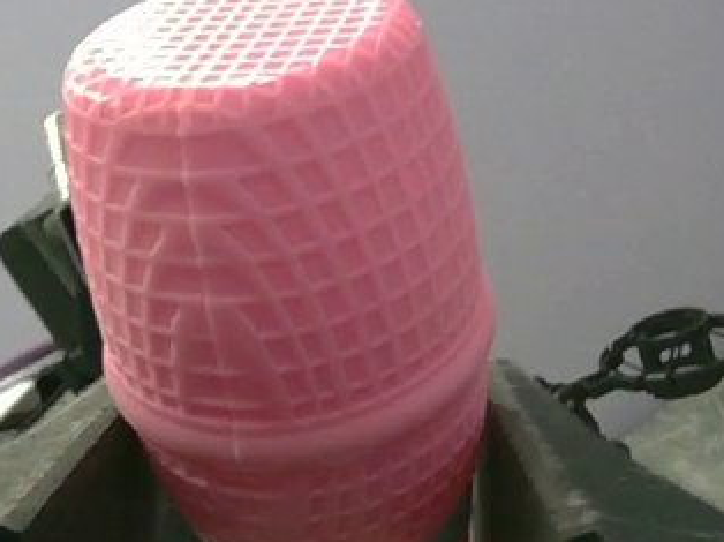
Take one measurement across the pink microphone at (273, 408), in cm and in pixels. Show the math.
Actual span ≈ 4.0 cm
Opposite edges: (140, 435), (487, 367)
Span in the image = √((487 - 140)² + (435 - 367)²) = 354 px
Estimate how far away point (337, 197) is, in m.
0.097
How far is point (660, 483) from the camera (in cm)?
9.4
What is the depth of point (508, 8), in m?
0.845
